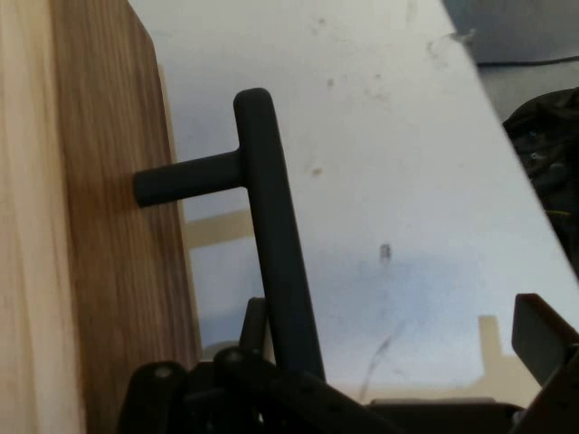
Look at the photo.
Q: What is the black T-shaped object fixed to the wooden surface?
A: It looks like a black bar handle, the kind used on a drawer or cabinet.
Q: So how far away from us is the handle near (266, 227) in this picture?
A: 0.174 m
Q: If you measured from the camera, how much farther would pixel (240, 61) be than pixel (450, 322)?
A: 0.040 m
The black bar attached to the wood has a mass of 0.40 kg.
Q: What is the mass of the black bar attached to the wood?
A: The black bar has a mass of 0.40 kg.
Q: How far from the camera would you say pixel (222, 286) is?
A: 0.256 m
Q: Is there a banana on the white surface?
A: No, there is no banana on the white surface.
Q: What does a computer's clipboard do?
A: It temporarily holds text or other data that you have cut or copied so you can paste it elsewhere.
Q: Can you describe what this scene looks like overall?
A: A wooden piece stands at the left, with light wood on top and a browner face beside it. Black gripper parts reach in from the bottom edge near a dark bar. Behind them is a white surface with smudges and strips of tan tape.
